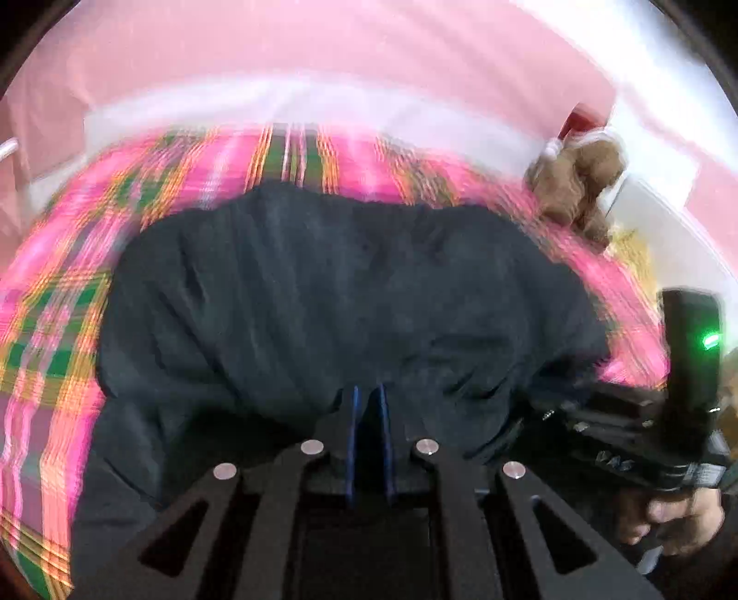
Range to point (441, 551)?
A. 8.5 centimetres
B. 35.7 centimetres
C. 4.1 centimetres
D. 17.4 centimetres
C.
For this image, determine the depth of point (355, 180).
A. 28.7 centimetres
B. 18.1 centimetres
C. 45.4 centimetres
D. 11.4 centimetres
C.
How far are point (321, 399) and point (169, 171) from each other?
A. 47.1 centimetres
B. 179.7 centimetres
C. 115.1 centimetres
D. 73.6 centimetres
A.
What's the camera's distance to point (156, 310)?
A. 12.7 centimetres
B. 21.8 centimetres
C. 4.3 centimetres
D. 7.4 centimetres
A.
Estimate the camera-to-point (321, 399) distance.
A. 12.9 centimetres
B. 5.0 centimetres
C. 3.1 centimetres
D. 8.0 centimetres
A.
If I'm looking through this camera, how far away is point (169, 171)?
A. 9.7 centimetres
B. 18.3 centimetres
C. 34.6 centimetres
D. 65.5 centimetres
C.
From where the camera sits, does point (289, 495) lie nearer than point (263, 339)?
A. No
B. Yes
B.
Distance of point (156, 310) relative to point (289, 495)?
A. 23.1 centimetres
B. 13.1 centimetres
B.
